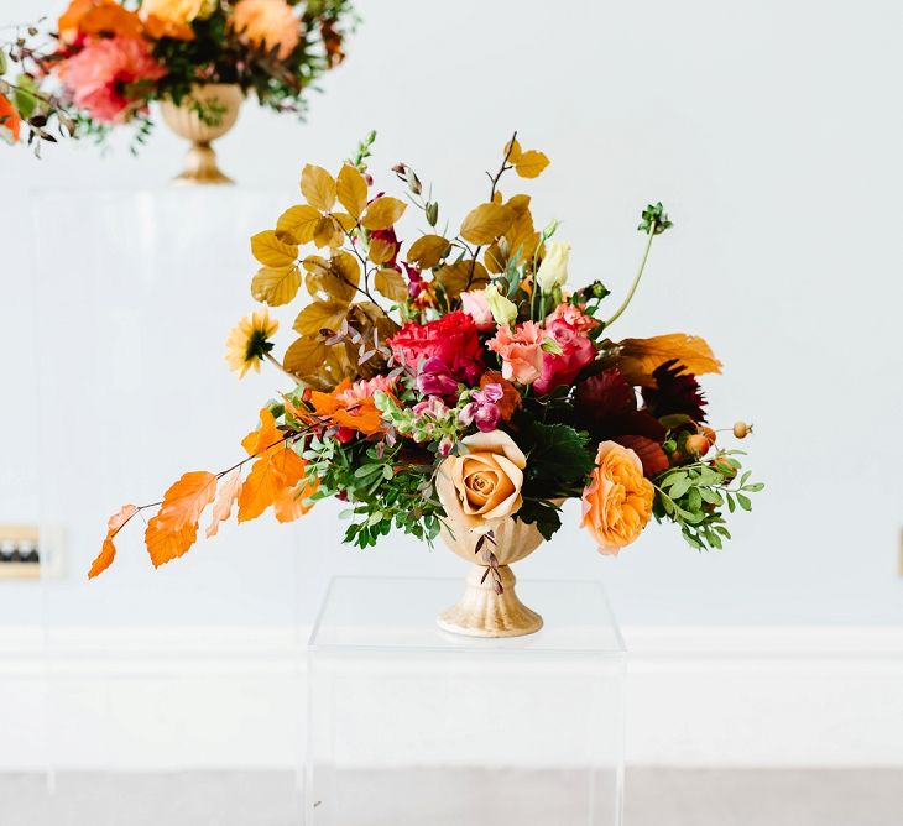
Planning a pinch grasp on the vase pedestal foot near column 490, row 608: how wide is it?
0.09 m wide.
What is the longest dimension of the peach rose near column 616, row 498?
My estimate is 0.08 m.
